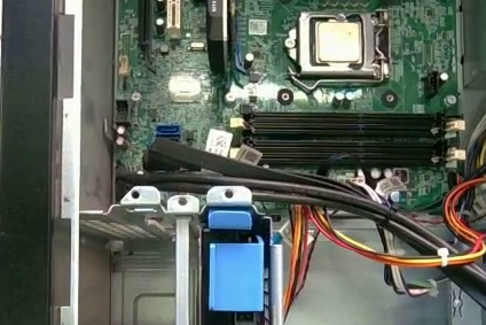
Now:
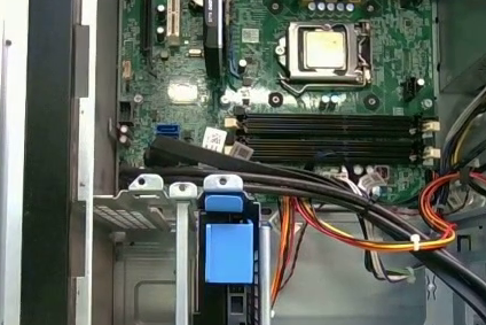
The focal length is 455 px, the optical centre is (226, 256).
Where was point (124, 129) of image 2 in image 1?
[121, 130]
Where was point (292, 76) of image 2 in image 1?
[303, 71]
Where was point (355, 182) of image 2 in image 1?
[373, 186]
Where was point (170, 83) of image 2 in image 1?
[170, 79]
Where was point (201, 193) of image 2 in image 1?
[204, 208]
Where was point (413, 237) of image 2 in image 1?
[440, 251]
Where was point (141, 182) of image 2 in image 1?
[135, 195]
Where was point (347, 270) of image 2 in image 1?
[363, 280]
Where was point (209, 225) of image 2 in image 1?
[213, 245]
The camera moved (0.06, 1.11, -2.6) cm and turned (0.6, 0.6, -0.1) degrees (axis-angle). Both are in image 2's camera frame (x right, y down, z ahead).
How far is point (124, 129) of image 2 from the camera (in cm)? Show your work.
Match in image 1: (121, 130)
Lens distortion: small
Without the rotation = (121, 130) rotated by (-0.6, -0.6, 0.1) degrees = (116, 135)
Shift in x = 116 - 124 = -8 px, too small to triangulate
Depth by eye ≈ 34.0 cm
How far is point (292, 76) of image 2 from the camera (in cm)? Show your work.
Match in image 1: (303, 71)
Lens distortion: small
Without the rotation = (303, 71) rotated by (-0.6, -0.6, 0.1) degrees = (298, 77)
Shift in x = 298 - 292 = 6 px, too small to triangulate
Depth by eye ≈ 34.7 cm
